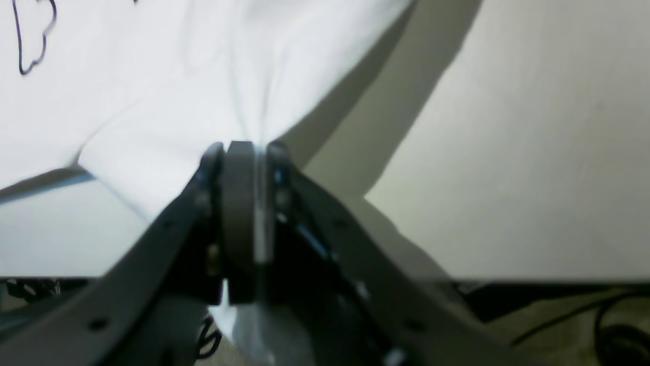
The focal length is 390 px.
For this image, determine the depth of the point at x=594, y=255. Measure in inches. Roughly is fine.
5 inches
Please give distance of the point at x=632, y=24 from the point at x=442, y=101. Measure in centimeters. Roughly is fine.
6 centimeters
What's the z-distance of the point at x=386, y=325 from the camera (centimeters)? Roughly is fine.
6 centimeters
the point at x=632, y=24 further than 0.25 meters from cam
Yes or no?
No
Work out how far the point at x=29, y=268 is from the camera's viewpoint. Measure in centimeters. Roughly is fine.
23 centimeters
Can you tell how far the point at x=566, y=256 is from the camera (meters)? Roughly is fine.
0.13 meters
